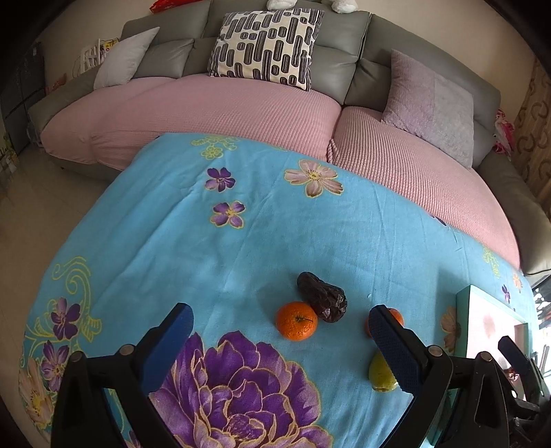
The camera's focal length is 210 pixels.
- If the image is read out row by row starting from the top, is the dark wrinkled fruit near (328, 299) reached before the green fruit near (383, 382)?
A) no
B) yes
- B)
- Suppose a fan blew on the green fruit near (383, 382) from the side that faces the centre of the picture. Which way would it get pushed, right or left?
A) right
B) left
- A)
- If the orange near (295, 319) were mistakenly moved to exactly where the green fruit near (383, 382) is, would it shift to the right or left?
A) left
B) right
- B)
